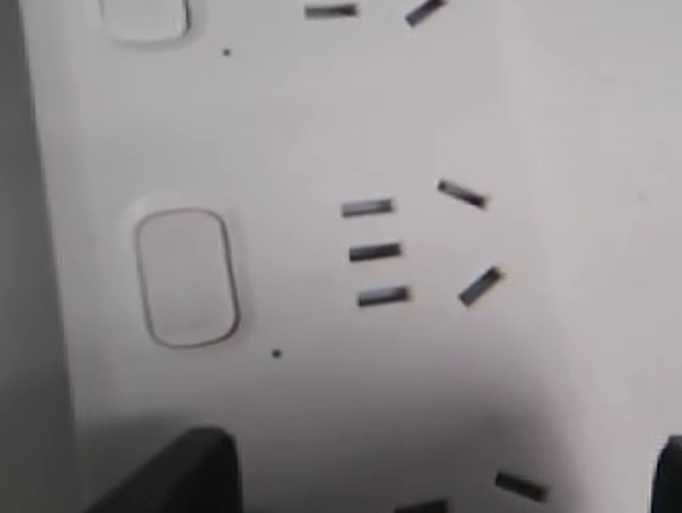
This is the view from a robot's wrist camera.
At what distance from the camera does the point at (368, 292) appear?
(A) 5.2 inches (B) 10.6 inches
A
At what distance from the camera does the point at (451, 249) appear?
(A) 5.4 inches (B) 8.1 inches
A
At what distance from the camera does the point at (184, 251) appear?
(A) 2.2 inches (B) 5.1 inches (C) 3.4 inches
B
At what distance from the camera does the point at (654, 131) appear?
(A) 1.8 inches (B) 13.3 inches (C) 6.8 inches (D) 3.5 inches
C
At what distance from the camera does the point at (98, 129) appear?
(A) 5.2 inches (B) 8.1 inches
A
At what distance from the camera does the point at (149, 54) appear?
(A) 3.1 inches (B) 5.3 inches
B
